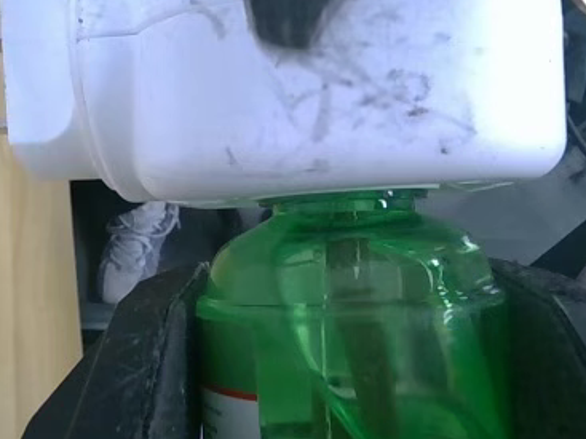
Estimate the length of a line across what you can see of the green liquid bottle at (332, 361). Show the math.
True size: about 3.9 cm
Opposite edges: (201, 368), (507, 354)
Apparent size = sqrt((507 - 201)^2 + (368 - 354)^2) = 306 px
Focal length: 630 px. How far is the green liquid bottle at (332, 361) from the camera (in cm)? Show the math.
Depth = focal length * true size / apparent size = 630 * 3.9 / 306 = 8.0 cm
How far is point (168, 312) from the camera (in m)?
0.076
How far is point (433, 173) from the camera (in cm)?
7.0
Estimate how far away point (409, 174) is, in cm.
7.0
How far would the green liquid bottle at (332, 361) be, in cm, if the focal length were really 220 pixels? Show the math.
Depth = focal length * true size / apparent size = 220 * 3.9 / 306 = 2.8 cm
